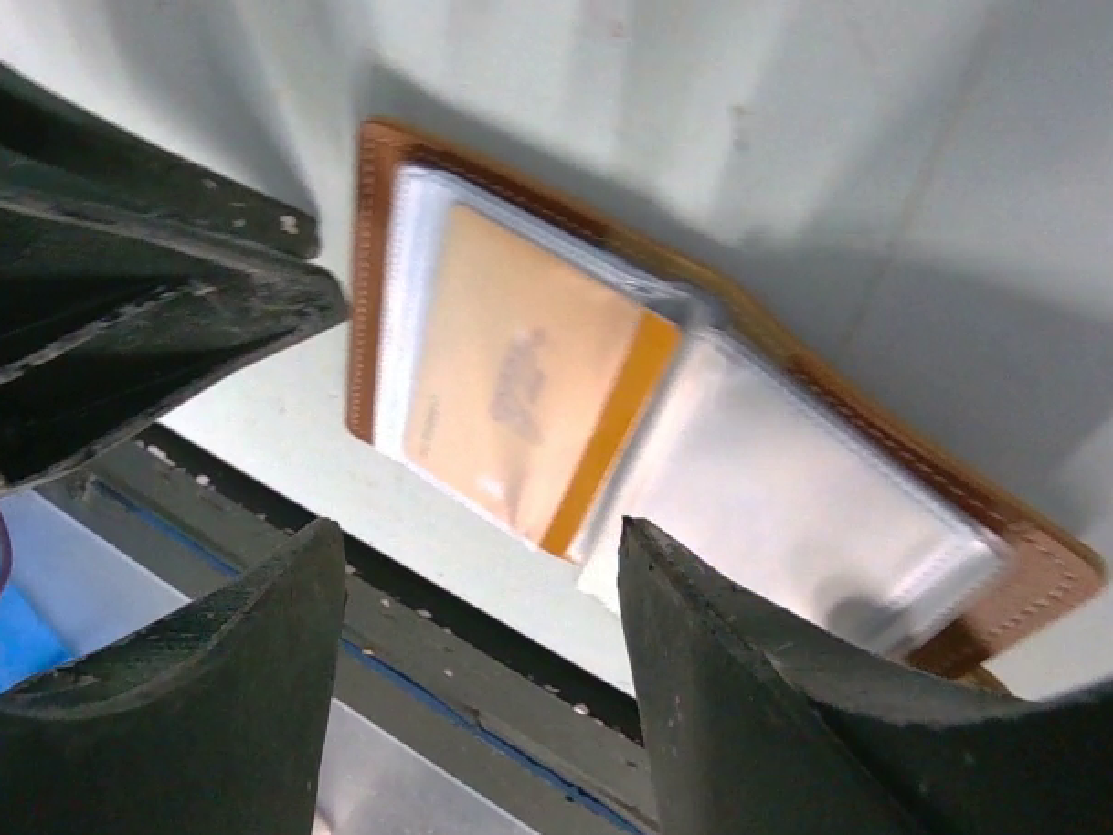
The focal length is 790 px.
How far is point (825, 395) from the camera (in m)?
0.14
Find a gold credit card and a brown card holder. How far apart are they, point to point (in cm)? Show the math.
Gold credit card: at (549, 351), depth ≈ 16.9 cm
Brown card holder: at (1055, 574), depth ≈ 11.8 cm
Gap across the image ≈ 8.3 cm
Depth gap = 16.9 - 11.8 = 5.1 cm
Straight-line distance = √(gap across the image² + depth gap²) = √(8.3² + 5.1²) = 9.7 cm
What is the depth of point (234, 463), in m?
0.31
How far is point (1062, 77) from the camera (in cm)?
10.4
